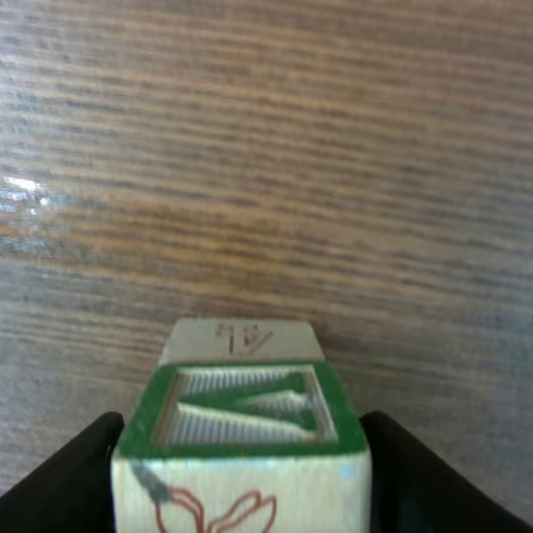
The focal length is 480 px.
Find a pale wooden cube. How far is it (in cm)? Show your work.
Pixel: (209, 339)
Edges: (167, 341), (313, 337)
Size in the image = sqrt((313 - 167)^2 + (341 - 337)^2) = 146 px
Real size: about 3.1 cm
Distance from the camera = focal length * real size / size in the image = 480 * 3.1 / 146 = 10.2 cm
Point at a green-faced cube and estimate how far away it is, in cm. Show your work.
Pixel: (242, 453)
Edges: (117, 446), (366, 446)
Size in the image = 366 - 117 = 249 px
Real size: about 3.4 cm
Distance from the camera = focal length * real size / size in the image = 480 * 3.4 / 249 = 6.6 cm
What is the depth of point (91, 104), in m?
0.105
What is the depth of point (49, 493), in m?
0.063
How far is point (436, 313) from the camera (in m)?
0.113
